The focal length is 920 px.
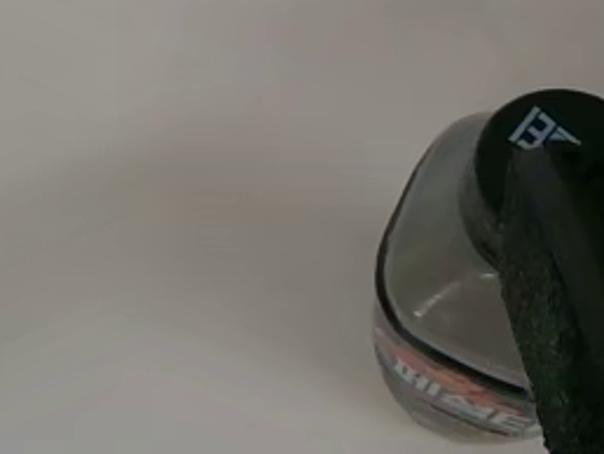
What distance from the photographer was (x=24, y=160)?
372mm

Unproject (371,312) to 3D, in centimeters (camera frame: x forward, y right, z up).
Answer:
(34.7, 2.6, -3.1)

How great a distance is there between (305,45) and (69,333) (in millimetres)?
150

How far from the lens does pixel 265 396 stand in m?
0.338

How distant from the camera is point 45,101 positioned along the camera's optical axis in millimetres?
381

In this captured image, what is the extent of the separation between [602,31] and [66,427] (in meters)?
0.266

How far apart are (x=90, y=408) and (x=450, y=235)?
184 millimetres

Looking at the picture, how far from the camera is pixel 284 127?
37.3cm

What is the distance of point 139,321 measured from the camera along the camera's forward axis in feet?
1.144

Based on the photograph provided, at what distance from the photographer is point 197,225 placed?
14.19 inches

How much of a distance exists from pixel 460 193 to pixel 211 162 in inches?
7.25

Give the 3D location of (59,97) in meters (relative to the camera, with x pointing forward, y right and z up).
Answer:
(0.381, -0.102, 0.055)

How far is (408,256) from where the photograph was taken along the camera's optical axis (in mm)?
218

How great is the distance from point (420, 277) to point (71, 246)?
185mm

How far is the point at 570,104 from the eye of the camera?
0.190 meters

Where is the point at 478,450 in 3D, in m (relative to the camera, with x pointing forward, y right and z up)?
(0.330, 0.061, -0.076)

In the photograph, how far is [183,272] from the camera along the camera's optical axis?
13.94 inches

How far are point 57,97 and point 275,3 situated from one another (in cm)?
10.2
